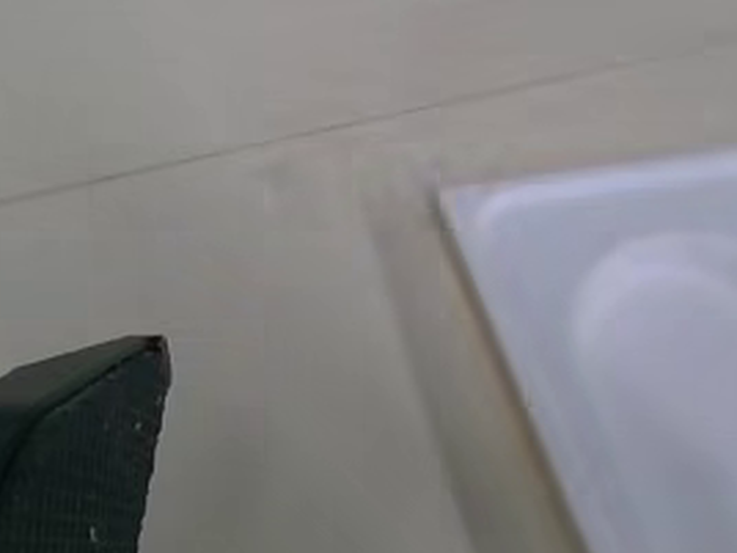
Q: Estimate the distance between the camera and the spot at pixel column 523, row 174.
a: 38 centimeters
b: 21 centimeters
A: b
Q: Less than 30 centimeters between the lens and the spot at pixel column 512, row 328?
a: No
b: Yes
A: b
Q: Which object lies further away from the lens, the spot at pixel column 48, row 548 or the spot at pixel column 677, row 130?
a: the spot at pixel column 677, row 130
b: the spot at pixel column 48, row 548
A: a
